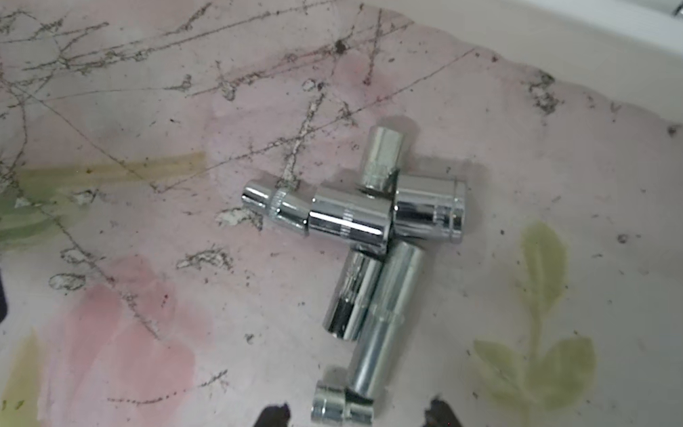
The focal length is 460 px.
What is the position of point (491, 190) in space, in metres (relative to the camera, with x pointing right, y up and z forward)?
(0.049, 0.007, 0.149)

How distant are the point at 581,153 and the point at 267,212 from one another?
0.10 metres

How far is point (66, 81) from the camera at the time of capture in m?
0.18

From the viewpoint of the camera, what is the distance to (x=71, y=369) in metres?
0.18

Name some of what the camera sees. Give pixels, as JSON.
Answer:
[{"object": "white storage box", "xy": [479, 3]}]

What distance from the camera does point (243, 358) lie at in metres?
0.16

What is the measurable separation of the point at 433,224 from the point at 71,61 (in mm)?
159

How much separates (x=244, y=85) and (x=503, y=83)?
0.09 metres

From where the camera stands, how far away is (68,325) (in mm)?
179

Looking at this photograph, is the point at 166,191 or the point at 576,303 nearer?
the point at 576,303

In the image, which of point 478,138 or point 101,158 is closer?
point 478,138

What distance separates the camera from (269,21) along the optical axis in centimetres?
16.8

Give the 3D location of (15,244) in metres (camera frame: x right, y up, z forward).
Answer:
(-0.130, -0.011, 0.185)

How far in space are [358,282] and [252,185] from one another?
0.05 metres

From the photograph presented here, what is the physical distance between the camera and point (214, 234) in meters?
0.17

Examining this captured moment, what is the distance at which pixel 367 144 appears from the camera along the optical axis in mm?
148

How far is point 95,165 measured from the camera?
0.591 feet
